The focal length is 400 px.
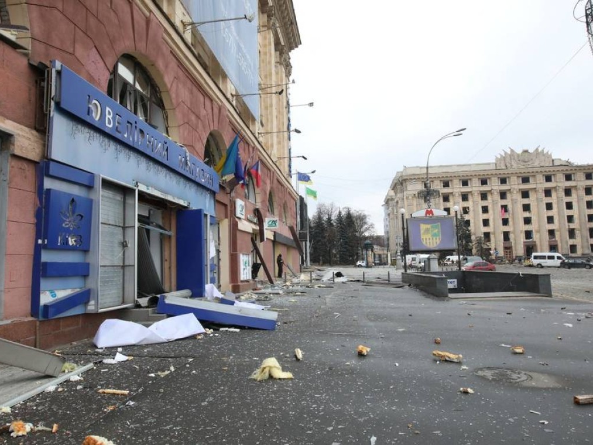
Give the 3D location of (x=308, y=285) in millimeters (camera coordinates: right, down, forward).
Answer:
(636, 3437, 21857)

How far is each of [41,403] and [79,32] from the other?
576 cm

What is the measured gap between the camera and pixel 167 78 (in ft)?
34.3

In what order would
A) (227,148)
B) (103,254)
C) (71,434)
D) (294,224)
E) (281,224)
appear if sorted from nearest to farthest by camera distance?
(71,434) → (103,254) → (227,148) → (281,224) → (294,224)

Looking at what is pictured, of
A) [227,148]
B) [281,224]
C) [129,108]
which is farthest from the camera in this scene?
[281,224]

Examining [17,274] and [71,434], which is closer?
[71,434]

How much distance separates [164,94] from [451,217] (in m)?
19.3

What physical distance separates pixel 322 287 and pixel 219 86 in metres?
11.0

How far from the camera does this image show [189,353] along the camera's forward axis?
559 centimetres

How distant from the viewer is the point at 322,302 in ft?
43.2

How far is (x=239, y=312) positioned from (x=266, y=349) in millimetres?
1816

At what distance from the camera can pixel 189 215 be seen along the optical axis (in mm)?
10739

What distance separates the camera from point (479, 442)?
2.88 m

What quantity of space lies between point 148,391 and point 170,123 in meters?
8.46

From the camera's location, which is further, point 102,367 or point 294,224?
point 294,224

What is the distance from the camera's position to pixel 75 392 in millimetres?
3943

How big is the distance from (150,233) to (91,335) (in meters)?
3.75

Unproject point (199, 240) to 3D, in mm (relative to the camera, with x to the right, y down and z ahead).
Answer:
(-2554, 472, 10589)

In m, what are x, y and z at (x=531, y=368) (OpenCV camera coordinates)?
(2.90, 1.81, 4.94)

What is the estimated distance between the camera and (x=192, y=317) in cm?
701

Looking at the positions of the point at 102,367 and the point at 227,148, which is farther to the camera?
the point at 227,148

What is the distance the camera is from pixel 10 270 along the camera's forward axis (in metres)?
5.09

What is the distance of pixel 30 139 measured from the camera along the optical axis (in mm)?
5441
